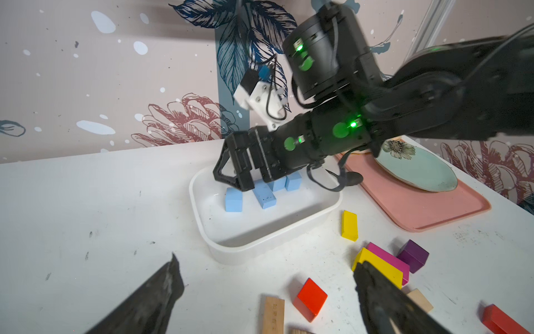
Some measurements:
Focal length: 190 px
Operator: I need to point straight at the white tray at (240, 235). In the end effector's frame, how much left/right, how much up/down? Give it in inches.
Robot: Left by 2 inches; down by 6 inches
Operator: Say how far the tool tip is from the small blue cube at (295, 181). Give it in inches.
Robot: 12 inches
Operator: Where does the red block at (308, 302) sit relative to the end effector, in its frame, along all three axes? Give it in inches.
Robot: Right by 2 inches; down by 6 inches; forward by 3 inches
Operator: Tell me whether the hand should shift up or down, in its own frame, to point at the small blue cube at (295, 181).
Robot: Down
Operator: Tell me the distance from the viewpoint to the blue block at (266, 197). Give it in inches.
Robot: 14 inches
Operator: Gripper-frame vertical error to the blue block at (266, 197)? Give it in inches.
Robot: Down by 5 inches
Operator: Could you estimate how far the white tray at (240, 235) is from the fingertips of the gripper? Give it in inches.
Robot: 9 inches
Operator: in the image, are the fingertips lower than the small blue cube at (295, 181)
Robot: Yes
